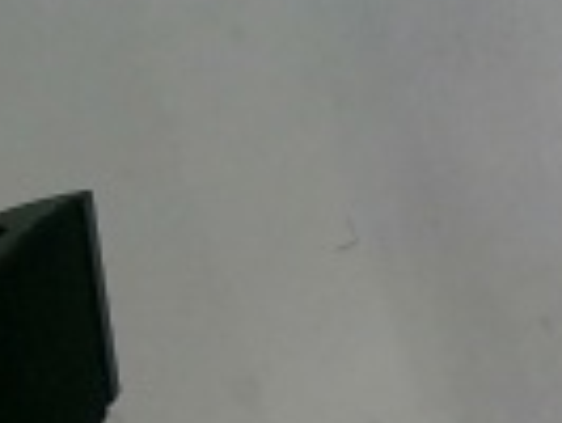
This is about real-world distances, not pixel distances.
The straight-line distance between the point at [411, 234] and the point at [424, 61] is 4.2 cm.
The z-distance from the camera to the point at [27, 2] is 21.4 cm.
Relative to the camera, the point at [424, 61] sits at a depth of 20.8 cm.
